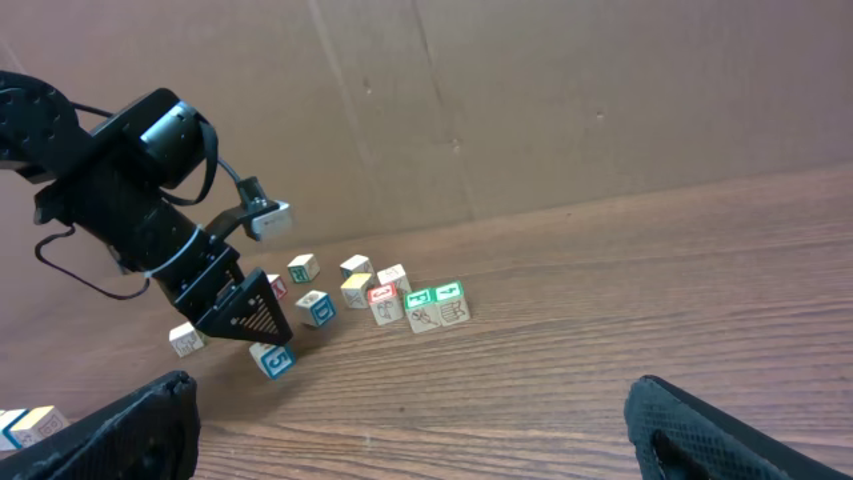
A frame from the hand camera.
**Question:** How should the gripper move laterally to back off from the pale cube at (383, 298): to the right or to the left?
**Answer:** right

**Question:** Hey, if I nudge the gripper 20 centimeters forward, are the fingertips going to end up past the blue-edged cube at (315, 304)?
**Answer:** no

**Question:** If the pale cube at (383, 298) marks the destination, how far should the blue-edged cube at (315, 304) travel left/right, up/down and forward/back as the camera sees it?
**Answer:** right 8 centimeters, then up 1 centimeter, then back 4 centimeters

